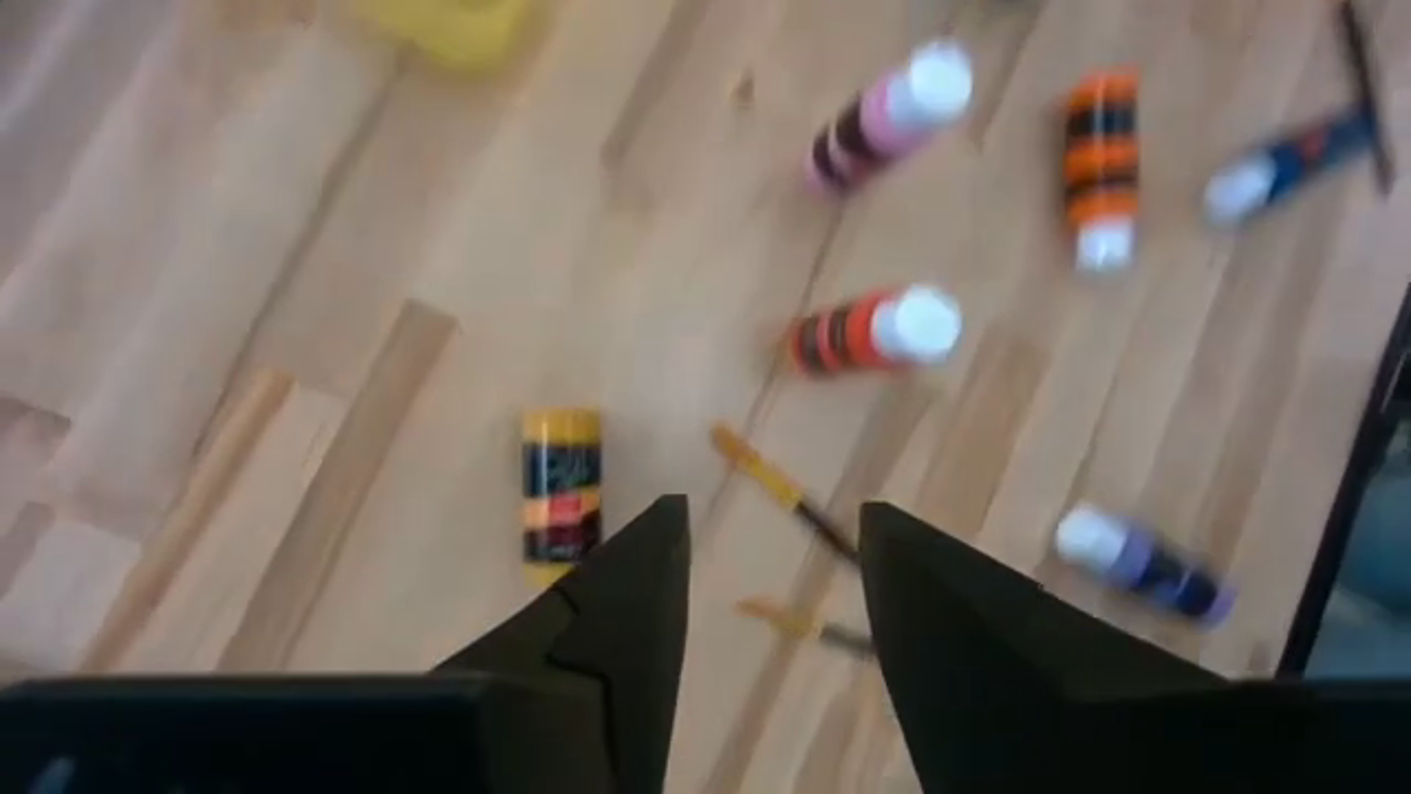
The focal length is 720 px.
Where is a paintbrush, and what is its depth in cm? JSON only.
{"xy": [733, 444], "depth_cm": 34.5}
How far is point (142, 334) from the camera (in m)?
0.280
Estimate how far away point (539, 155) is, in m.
0.322
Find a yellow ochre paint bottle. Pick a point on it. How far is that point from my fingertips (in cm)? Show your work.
Where the fingertips would meet: pixel (778, 528), depth ≈ 11.0 cm
Yellow ochre paint bottle: pixel (561, 428), depth ≈ 29.2 cm
Forward = object depth − fingertip depth = 29.2 − 11.0 = 18.2 cm
Right of the fingertips ≈ -7.2 cm
Down from the fingertips ≈ -0.9 cm
Distance = √(forward² + right² + down²) = √(18.2² + (-7.2)² + (-0.9)²) = 19.6 cm
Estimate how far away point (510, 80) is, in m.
0.318
